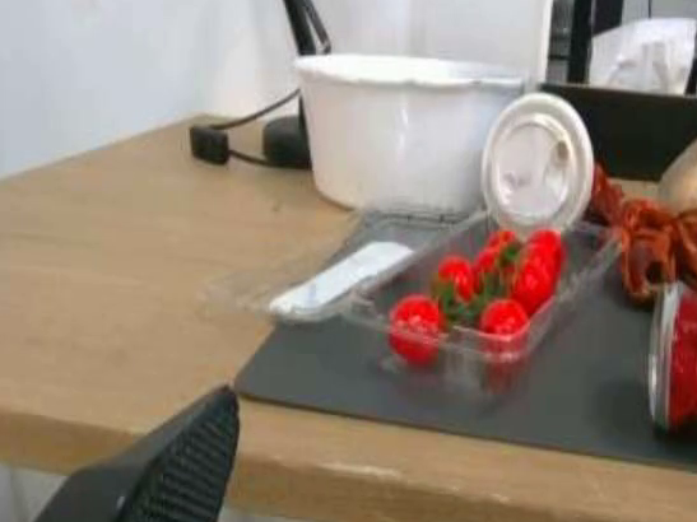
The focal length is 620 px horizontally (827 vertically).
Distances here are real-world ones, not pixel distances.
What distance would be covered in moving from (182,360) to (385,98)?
246mm

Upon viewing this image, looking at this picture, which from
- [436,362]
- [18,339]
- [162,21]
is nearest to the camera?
[436,362]

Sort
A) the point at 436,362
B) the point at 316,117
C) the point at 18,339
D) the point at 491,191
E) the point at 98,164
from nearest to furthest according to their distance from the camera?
1. the point at 436,362
2. the point at 18,339
3. the point at 491,191
4. the point at 316,117
5. the point at 98,164

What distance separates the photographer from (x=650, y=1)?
7.708 feet

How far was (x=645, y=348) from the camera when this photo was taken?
1.090 feet

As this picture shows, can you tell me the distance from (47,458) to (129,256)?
0.595 feet

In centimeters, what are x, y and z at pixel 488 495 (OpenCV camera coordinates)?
(5.5, 6.9, 23.3)

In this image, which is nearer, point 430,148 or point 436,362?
point 436,362

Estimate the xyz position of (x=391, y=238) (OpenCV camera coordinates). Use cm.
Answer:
(3.6, -1.2, 47.9)

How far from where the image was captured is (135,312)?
376 millimetres

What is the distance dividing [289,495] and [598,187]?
14.93 inches

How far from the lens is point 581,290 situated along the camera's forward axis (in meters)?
0.32

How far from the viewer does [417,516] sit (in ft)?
0.80

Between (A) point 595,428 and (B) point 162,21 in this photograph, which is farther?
(B) point 162,21

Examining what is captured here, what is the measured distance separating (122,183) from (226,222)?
140mm

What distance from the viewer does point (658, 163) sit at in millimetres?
684

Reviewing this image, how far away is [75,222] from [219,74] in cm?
44.9

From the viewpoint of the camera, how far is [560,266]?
1.315 feet

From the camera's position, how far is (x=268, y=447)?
262 millimetres

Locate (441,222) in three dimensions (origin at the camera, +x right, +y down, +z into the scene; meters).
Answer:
(0.080, -0.023, 0.516)

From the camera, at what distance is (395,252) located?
1.461 feet

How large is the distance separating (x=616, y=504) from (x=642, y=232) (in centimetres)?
25.6
